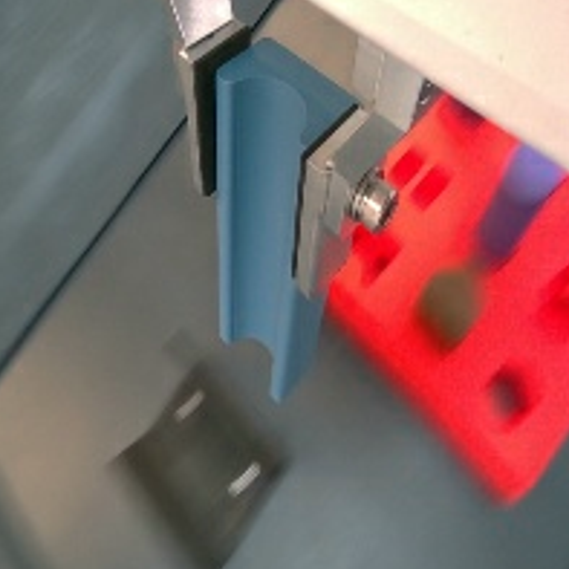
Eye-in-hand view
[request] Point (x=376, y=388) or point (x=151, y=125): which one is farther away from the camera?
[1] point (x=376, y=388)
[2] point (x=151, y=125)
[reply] 2
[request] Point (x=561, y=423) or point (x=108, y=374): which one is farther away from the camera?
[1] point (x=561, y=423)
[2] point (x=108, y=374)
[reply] 2
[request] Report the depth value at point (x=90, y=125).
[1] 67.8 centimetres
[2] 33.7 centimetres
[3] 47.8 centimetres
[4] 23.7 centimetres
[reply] 3
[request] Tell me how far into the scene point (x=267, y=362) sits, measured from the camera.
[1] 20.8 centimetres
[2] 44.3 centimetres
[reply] 2
